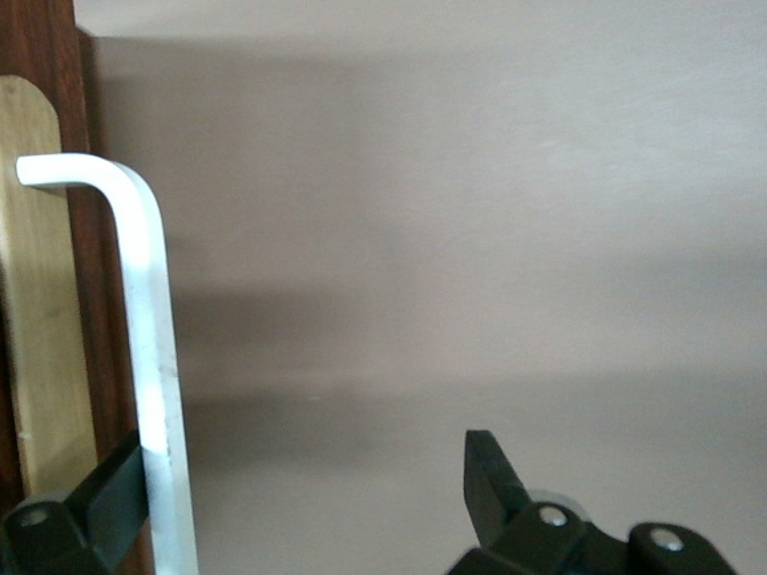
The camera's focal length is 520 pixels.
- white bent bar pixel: (x=156, y=340)
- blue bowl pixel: No blue bowl visible.
